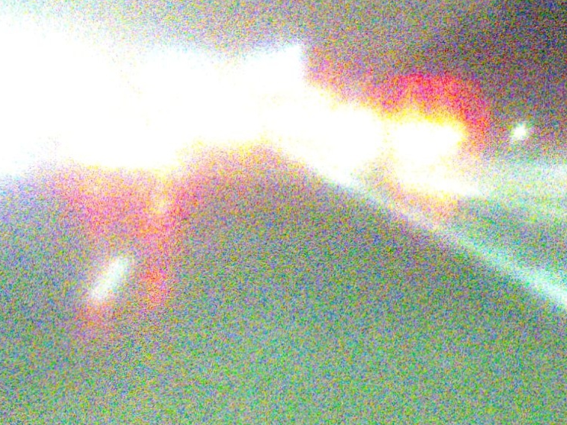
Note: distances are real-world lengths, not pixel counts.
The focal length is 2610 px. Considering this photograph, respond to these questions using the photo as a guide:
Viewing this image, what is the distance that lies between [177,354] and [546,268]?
31.4ft

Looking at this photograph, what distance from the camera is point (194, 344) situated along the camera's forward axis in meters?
16.6

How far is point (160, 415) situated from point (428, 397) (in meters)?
1.54

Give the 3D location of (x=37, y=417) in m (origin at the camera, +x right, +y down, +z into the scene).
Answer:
(-1.22, 1.01, 13.05)

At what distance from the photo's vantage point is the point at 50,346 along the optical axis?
53.9 feet

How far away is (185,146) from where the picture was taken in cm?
5377

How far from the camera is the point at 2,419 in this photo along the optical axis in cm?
1275

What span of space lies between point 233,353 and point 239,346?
61 mm

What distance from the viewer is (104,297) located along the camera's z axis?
70.2 ft

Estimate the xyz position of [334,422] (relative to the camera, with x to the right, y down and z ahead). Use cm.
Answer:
(25, 101, 1269)

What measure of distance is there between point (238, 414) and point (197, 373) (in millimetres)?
2475

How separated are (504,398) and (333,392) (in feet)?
2.98

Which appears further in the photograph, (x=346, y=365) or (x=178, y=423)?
(x=346, y=365)

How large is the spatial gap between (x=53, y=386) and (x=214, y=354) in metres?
2.24

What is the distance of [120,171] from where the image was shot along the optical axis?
53.7m

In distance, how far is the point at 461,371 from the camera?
51.3 ft

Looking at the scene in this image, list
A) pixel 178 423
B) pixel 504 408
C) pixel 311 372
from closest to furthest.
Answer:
pixel 178 423
pixel 504 408
pixel 311 372

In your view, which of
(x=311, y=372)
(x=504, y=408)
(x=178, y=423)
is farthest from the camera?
(x=311, y=372)

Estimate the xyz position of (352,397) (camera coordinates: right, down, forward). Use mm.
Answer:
(366, 977, 13952)

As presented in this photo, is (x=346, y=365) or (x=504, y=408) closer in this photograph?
(x=504, y=408)

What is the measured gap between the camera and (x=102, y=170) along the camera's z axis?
2112 inches

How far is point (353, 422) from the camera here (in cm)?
1292
